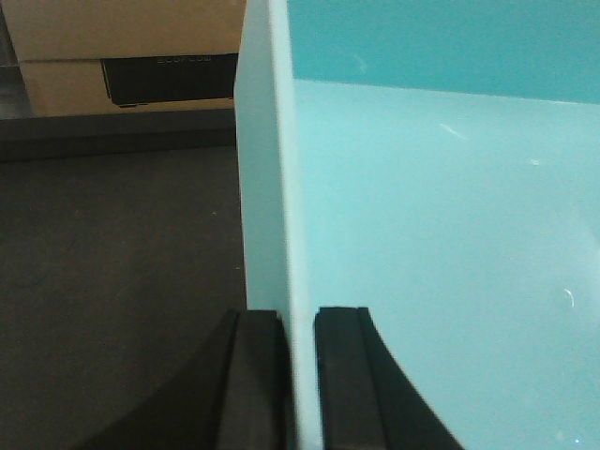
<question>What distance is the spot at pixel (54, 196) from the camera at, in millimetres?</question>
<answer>738 millimetres</answer>
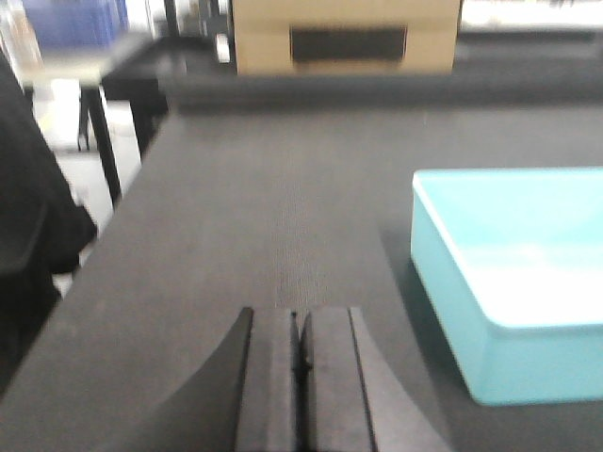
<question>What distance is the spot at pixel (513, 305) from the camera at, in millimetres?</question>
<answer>490 millimetres</answer>
